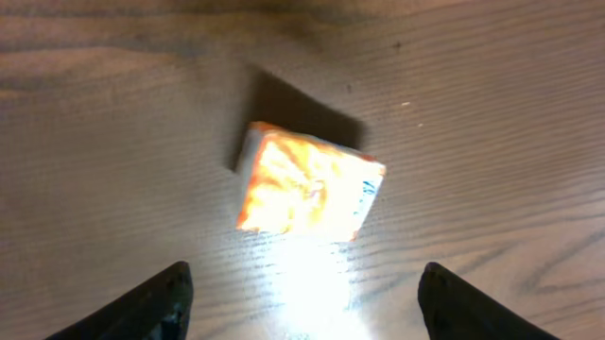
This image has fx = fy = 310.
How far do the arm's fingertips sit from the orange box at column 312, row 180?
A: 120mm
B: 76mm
B
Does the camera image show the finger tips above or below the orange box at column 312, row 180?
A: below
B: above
A
